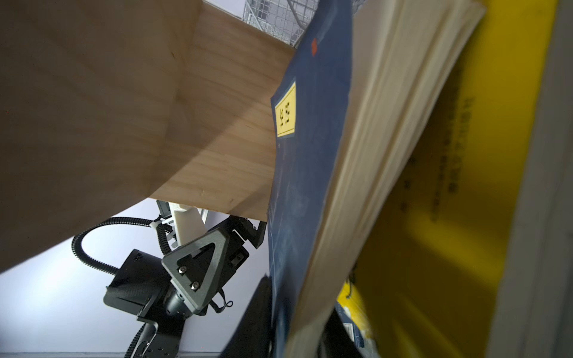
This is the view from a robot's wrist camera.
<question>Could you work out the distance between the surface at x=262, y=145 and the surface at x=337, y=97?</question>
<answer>18 centimetres</answer>
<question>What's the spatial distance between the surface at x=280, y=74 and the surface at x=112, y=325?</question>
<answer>87 centimetres</answer>
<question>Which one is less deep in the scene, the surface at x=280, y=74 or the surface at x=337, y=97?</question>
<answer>the surface at x=337, y=97</answer>
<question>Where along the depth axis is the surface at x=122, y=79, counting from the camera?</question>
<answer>12 centimetres</answer>
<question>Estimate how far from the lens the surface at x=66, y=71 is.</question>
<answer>8 centimetres</answer>
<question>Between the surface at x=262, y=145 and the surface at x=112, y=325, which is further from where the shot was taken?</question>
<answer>the surface at x=112, y=325</answer>
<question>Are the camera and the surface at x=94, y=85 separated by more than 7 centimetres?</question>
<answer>yes</answer>
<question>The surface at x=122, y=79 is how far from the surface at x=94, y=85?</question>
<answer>2 centimetres</answer>
